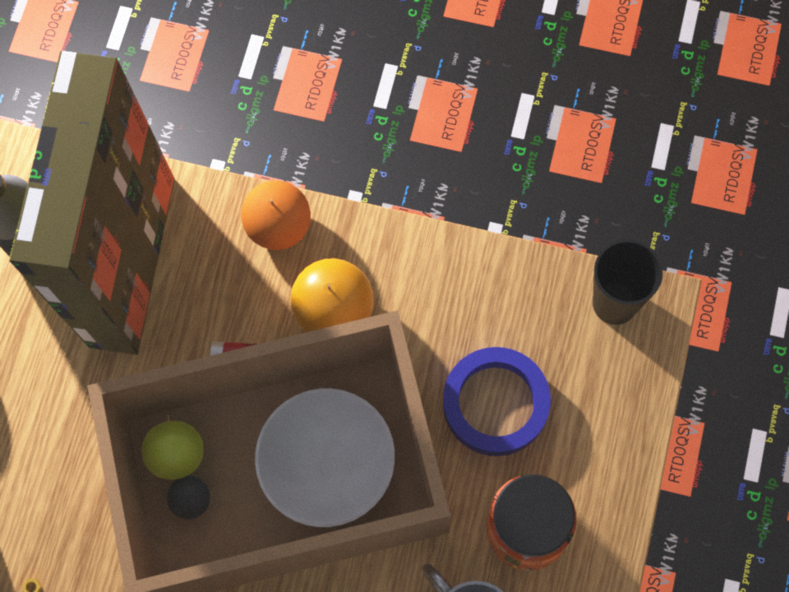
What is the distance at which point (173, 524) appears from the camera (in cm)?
138.8

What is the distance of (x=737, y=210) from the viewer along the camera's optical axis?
2184mm

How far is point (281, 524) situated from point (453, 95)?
1050 millimetres

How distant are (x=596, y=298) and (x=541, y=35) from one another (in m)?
0.993

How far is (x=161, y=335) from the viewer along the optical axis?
1.449 meters

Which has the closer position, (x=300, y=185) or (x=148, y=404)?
(x=148, y=404)

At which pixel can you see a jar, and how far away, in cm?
(531,522), 127.5 cm

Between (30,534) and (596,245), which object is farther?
(596,245)

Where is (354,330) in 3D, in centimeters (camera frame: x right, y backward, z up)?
(-3.8, -132.0, -3.2)

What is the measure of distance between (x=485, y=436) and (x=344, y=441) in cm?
14.1

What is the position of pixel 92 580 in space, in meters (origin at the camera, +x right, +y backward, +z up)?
(-0.297, -1.377, -0.280)

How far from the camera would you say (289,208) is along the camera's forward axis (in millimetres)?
1419

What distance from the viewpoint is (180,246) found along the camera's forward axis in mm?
1477

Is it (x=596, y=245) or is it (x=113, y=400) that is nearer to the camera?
(x=113, y=400)

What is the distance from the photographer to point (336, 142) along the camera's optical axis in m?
2.238

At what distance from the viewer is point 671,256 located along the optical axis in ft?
7.104

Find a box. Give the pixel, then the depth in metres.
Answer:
(94,205), 1.221 metres

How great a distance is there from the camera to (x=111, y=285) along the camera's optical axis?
51.49 inches

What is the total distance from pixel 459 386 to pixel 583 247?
824 millimetres
